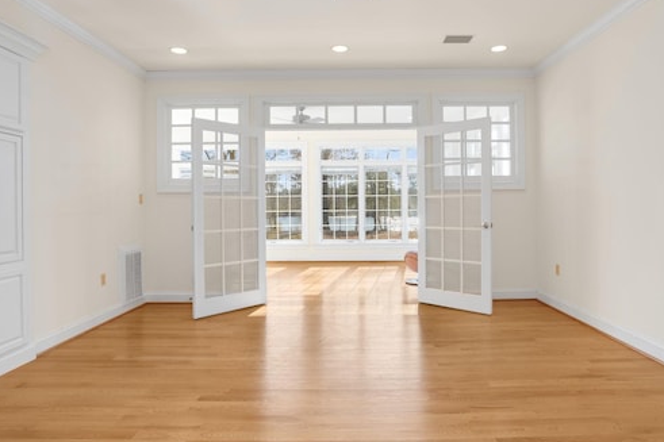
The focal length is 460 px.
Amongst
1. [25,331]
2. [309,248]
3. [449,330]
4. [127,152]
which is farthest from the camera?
[309,248]

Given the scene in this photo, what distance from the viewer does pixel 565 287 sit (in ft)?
15.2

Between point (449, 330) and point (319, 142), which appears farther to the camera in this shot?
point (319, 142)

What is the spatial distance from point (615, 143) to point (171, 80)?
4741 millimetres

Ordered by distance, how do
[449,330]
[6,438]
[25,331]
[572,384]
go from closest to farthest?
[6,438] → [572,384] → [25,331] → [449,330]

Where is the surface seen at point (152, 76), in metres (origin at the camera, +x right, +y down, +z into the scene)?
(-2.12, -1.72, 5.48)

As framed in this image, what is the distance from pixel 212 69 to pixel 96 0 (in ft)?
5.95

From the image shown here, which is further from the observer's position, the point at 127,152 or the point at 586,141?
the point at 127,152

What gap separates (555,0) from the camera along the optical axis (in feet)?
11.5

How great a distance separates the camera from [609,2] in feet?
11.5

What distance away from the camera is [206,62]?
5118 mm

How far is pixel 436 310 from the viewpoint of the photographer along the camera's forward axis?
492 cm

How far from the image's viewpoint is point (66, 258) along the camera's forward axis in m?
4.07

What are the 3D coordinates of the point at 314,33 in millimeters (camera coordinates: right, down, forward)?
(-159, -1747, 4208)

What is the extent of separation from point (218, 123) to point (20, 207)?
6.71 ft

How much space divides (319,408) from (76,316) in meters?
2.74

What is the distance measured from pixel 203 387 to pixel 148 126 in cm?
360

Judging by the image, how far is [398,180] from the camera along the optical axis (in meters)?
9.28

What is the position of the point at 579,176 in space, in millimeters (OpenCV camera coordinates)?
(2404, -434, 4338)

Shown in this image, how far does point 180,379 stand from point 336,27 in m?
3.12

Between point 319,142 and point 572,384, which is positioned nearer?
point 572,384

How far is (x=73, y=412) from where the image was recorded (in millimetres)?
2633

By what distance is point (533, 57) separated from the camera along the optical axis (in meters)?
4.88
